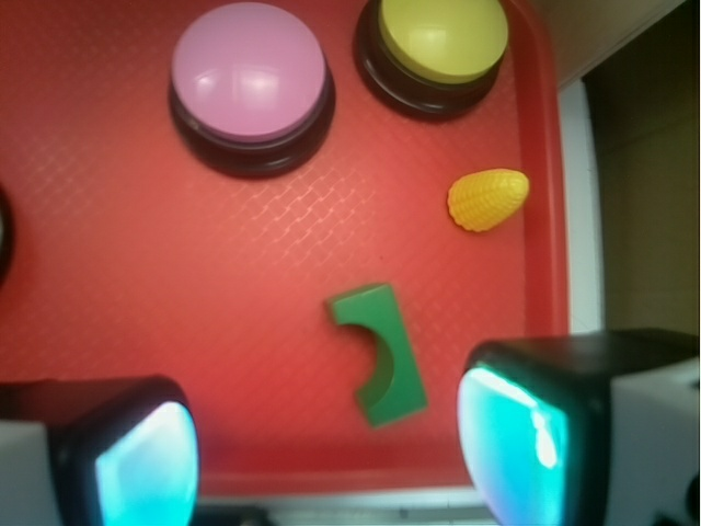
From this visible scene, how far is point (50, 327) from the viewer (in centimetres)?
17.0

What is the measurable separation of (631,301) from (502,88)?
0.153 meters

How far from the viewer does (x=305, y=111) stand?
0.540ft

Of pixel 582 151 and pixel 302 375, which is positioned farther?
pixel 582 151

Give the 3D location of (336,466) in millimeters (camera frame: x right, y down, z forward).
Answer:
(2, 100, 180)

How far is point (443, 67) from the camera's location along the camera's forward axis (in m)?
0.179

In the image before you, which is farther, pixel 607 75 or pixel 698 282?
pixel 607 75

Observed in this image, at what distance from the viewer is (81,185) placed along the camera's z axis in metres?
0.179

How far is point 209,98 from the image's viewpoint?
15.9 centimetres

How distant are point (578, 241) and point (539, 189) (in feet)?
0.156

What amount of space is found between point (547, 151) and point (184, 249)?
0.209 metres

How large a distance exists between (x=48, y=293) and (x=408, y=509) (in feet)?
0.709

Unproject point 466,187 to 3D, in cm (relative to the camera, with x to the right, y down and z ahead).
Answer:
(7.1, -4.3, 19.1)

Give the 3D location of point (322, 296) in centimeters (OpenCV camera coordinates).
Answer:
(-0.5, 1.5, 19.1)

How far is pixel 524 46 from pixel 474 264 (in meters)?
0.141

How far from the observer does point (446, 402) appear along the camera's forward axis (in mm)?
195

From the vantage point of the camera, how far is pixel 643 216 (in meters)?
0.199

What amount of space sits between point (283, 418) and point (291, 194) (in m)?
0.117

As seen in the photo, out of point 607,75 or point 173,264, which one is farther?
point 607,75

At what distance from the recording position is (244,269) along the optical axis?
0.187 meters

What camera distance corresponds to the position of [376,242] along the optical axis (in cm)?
19.9
